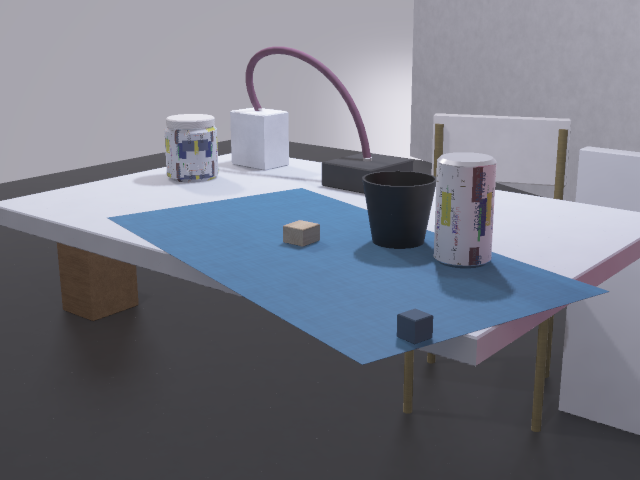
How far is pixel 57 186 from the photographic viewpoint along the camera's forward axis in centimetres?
562.9

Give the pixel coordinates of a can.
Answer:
[464,209]

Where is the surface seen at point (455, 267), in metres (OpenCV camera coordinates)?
(0.153, 0.031, 0.987)

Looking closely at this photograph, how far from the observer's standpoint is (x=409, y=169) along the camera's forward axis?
1.396 m

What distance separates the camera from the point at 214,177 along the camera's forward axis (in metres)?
1.445

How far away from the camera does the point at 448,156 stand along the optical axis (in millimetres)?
982

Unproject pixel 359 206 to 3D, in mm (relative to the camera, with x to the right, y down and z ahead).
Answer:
(57, -49, 1264)

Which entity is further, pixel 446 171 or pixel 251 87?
pixel 251 87

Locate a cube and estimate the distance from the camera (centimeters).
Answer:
(414, 326), 77.2 centimeters

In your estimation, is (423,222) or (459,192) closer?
(459,192)

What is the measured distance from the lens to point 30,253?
4222mm

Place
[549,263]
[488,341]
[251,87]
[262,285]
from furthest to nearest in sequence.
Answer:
[251,87]
[549,263]
[262,285]
[488,341]

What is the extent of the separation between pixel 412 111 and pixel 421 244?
5.507 metres

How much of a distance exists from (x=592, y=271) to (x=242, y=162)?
729 mm

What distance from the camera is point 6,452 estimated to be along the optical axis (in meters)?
2.422

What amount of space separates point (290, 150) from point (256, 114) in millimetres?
5354

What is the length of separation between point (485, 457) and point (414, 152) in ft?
14.169

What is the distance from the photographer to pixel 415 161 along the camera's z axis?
638.4cm

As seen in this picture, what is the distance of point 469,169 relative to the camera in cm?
94.9
